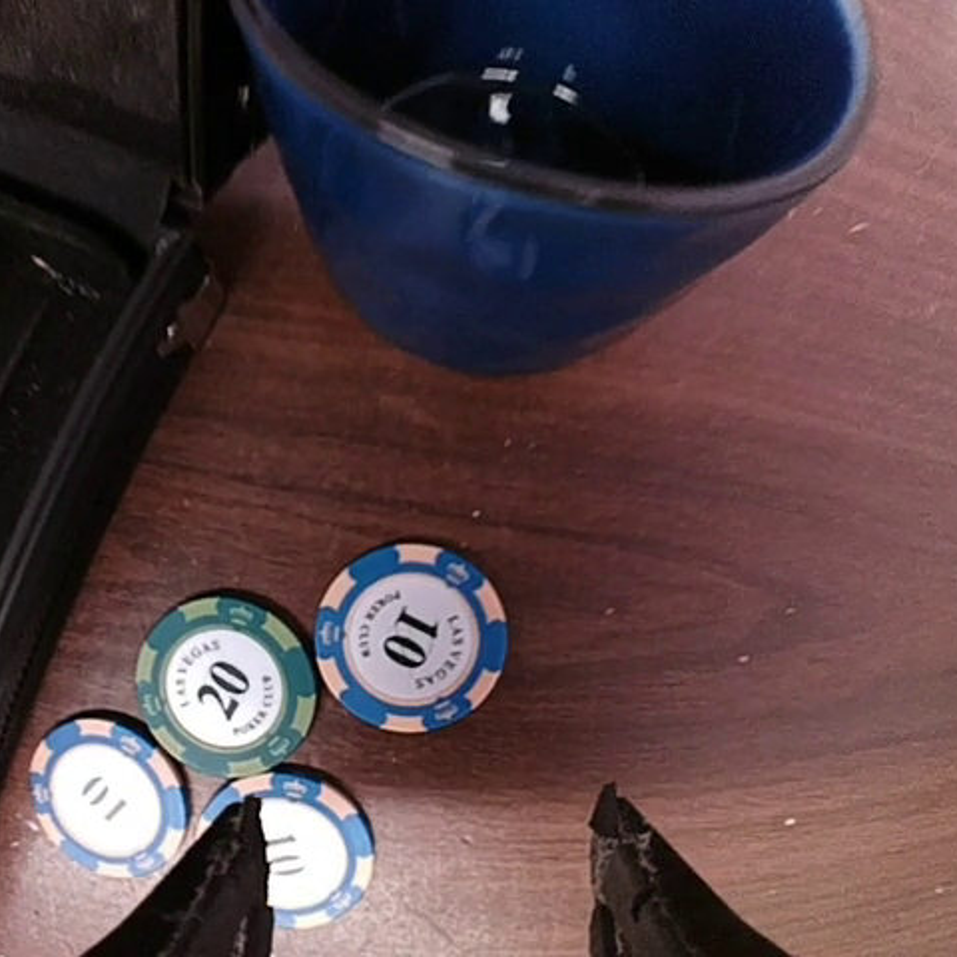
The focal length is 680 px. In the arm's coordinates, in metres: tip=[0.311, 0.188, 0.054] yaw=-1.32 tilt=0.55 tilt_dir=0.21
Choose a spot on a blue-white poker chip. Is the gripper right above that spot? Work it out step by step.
Blue-white poker chip: at (411, 629)
Going straight down, the gripper lands at: (424, 757)
Offset right in the image ≈ -0.002 m
Offset up in the image ≈ 0.028 m
Image right, in the arm's axes = (cos(yaw), sin(yaw)) = (cos(-1.32), sin(-1.32)) = (0.248, -0.969)
Image up, in the arm's axes = (-sin(yaw), cos(yaw)) = (0.969, 0.248)
Move = offset right × image right + offset up × image up = -0.002 × (0.248, -0.969) + 0.028 × (0.969, 0.248) = (0.027, 0.009) m
Goal = tip + move = (0.311, 0.188) + (0.027, 0.009) = (0.338, 0.197) m
Length of the move = √(0.027² + 0.009²) = 0.028 m
Lined up (within 0.02 m)? 0.028 ≥ 0.02, so no
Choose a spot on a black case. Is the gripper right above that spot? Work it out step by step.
Black case: at (70, 128)
Going straight down, the gripper lands at: (424, 757)
Offset right in the image ≈ -0.068 m
Offset up in the image ≈ 0.125 m
Image right, in the arm's axes = (cos(yaw), sin(yaw)) = (cos(-1.32), sin(-1.32)) = (0.248, -0.969)
Image up, in the arm's axes = (-sin(yaw), cos(yaw)) = (0.969, 0.248)
Move = offset right × image right + offset up × image up = -0.068 × (0.248, -0.969) + 0.125 × (0.969, 0.248) = (0.104, 0.097) m
Goal = tip + move = (0.311, 0.188) + (0.104, 0.097) = (0.415, 0.285) m
Length of the move = √(0.104² + 0.097²) = 0.142 m
Lined up (within 0.02 m)? 0.142 ≥ 0.02, so no
